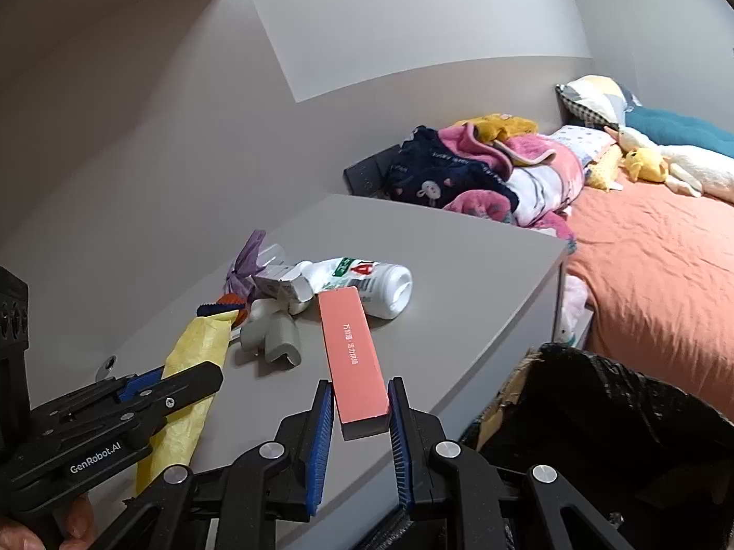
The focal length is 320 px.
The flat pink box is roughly 1.9 centimetres across.
